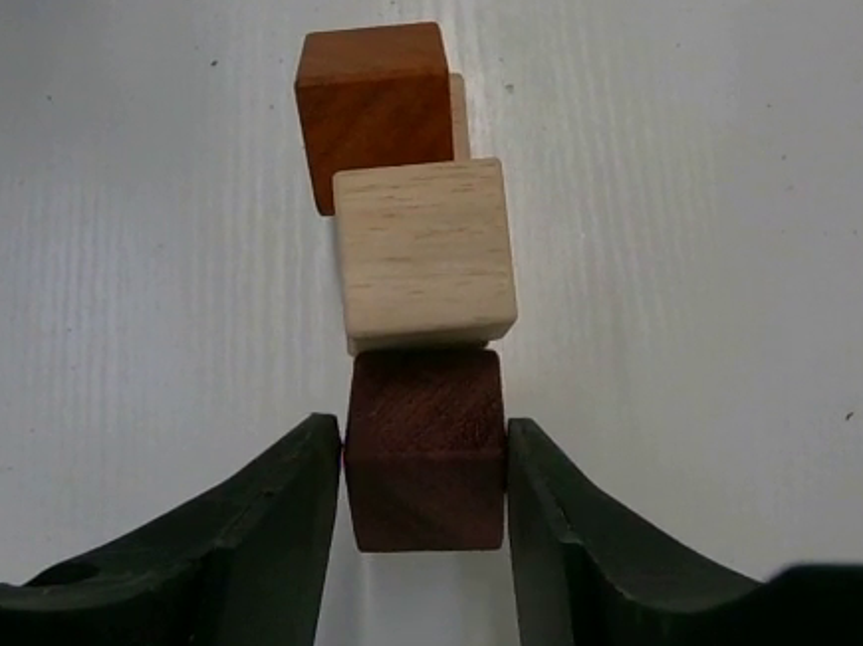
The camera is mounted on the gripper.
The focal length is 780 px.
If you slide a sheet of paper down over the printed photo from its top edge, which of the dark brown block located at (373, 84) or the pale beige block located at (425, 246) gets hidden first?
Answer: the dark brown block
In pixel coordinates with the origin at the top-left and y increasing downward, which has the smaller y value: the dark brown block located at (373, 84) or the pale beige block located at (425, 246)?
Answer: the dark brown block
